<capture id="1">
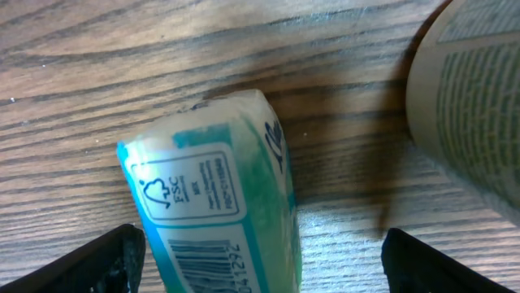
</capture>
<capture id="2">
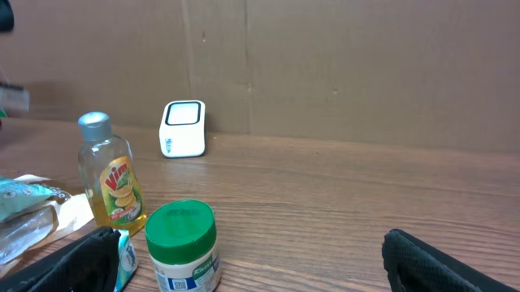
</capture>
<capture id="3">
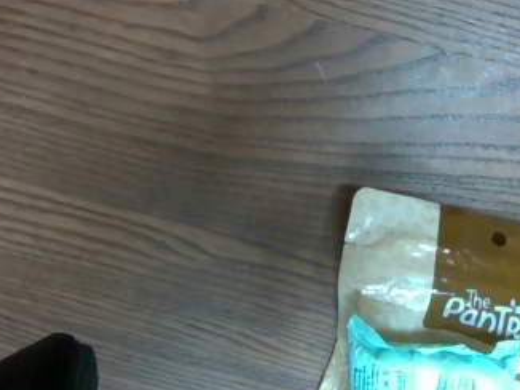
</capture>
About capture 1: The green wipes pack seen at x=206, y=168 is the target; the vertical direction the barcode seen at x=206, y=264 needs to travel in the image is up.
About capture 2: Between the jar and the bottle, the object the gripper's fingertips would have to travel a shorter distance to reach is the jar.
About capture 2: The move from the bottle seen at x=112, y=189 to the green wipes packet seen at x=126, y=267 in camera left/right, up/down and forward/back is 32 mm right, 79 mm down and 30 mm back.
